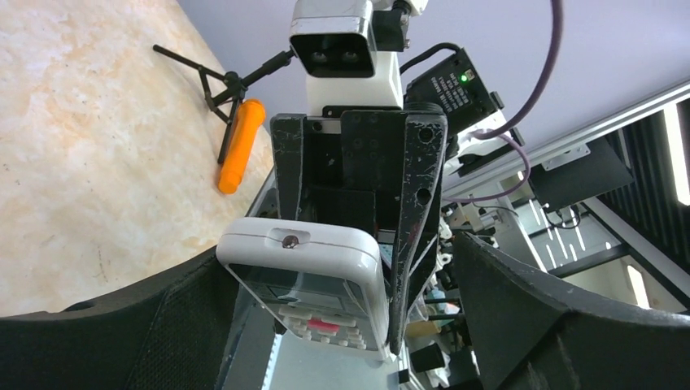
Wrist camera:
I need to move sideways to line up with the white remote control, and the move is 0.014m left.
